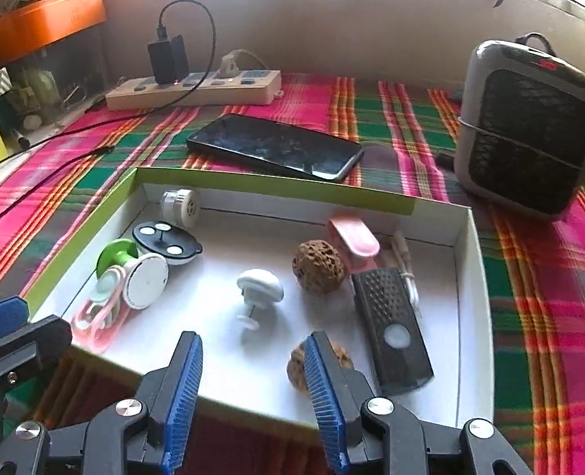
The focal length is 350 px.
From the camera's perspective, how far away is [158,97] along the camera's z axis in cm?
42.6

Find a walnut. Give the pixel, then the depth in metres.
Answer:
[319, 266], 0.183 metres

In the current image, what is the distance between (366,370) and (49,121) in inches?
23.50

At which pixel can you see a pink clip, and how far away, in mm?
[99, 321], 159 mm

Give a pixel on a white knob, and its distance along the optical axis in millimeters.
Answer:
(260, 287), 178 millimeters

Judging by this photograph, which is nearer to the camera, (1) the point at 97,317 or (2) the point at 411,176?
(1) the point at 97,317

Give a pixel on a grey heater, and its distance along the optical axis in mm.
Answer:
(527, 125), 205 mm

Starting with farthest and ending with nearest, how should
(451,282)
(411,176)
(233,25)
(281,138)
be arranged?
(233,25)
(281,138)
(411,176)
(451,282)

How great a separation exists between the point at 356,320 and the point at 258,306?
55mm

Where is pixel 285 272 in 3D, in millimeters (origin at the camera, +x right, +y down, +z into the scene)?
(-4, 22, 212)

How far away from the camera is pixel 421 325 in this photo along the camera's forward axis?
7.21 inches

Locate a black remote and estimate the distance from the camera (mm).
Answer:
[393,327], 157 mm

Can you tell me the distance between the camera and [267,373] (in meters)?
0.165

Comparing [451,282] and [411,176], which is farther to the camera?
[411,176]

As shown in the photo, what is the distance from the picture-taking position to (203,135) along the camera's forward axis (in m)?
0.329

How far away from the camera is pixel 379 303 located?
0.168 meters

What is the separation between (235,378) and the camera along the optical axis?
16.2cm

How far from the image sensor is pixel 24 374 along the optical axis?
0.090 metres

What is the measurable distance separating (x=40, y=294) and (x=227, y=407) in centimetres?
13.4

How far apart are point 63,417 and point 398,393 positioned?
0.177 metres

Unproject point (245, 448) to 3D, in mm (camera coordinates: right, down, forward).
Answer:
(-19, 97, 137)

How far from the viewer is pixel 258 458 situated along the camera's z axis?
0.134 m

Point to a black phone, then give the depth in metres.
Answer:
(275, 147), 0.309 metres
